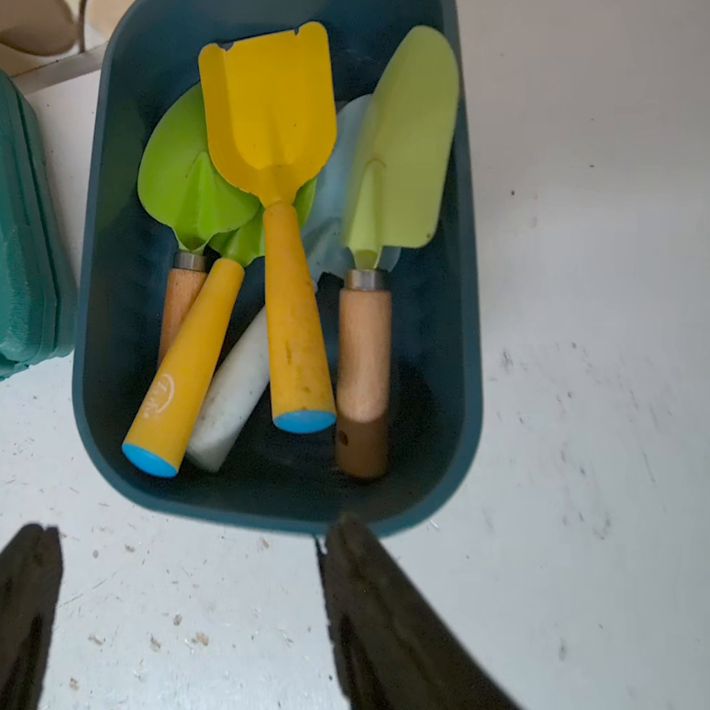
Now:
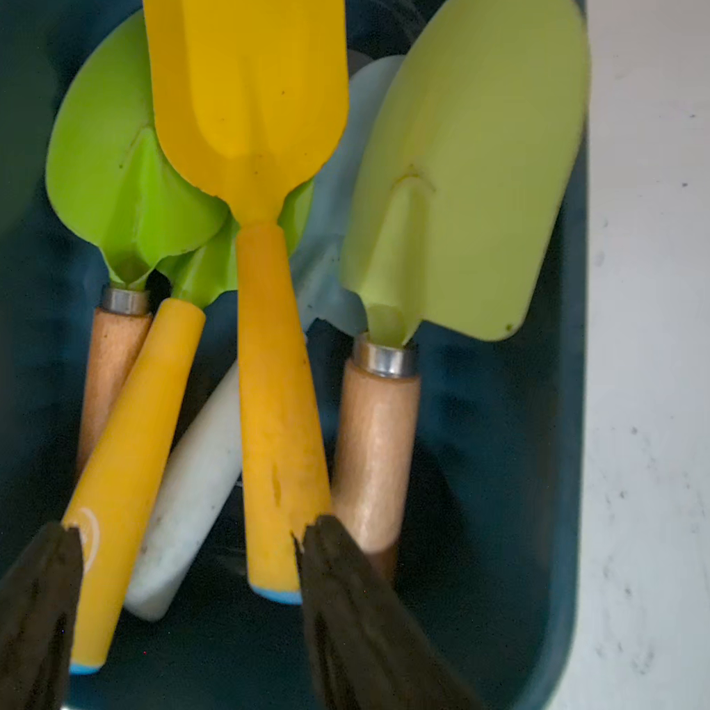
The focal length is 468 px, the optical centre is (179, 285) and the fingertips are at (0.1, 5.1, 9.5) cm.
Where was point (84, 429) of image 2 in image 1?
[163, 343]
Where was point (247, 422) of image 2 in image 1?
[270, 320]
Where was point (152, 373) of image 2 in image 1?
[208, 301]
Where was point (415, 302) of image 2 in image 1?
[379, 238]
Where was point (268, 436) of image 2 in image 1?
[283, 324]
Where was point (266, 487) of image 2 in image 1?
[282, 353]
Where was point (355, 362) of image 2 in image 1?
[346, 286]
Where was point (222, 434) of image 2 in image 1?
[256, 344]
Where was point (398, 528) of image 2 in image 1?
[384, 404]
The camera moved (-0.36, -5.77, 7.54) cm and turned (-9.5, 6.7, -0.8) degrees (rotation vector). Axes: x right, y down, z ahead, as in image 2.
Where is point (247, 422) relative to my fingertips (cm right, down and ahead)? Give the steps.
Same point in image 1: (270, 320)
Lens distortion: small
Corrected for the turn = (270, 320) rotated by (9.5, -6.7, 0.8) degrees = (214, 243)
Shift in y = 243 − 422 = -179 px
Pixels from centre = 243 − 285 = -42 px
Depth = (focal length × move down − pixels from centre × move ahead) / shift = (468 × (-5.77) − (-42) × 7.54) / (-179) = (-2700.36 − (-316.68)) / (-179) = -2383.68 / (-179) = 13.3 cm
Right of the camera ≈ 1.9 cm
Down from the camera ≈ 3.6 cm
Offset = (right, down, depth) − fingertips = (1.9, 3.6, 13.3) − (0.1, 5.1, 9.5) = (1.8, -1.5, 3.8) cm
Between the fingers? no
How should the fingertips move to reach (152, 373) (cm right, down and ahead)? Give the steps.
Same point in image 1: (208, 301)
Lens distortion: small
Corrected for the turn = (208, 301) rotated by (9.5, -6.7, 0.8) degrees = (153, 223)
Shift in y = 223 − 373 = -150 px
Pixels from centre = 223 − 285 = -62 px
Depth = (focal length × move down − pixels from centre × move ahead) / shift = (468 × (-5.77) − (-62) × 7.54) / (-150) = (-2700.36 − (-467.48)) / (-150) = -2232.88 / (-150) = 14.9 cm
Right of the camera ≈ -0.9 cm
Down from the camera ≈ 2.6 cm
Offset = (right, down, depth) − fingertips = (-0.9, 2.6, 14.9) − (0.1, 5.1, 9.5) = (-1.0, -2.5, 5.4) cm
Between the fingers? no
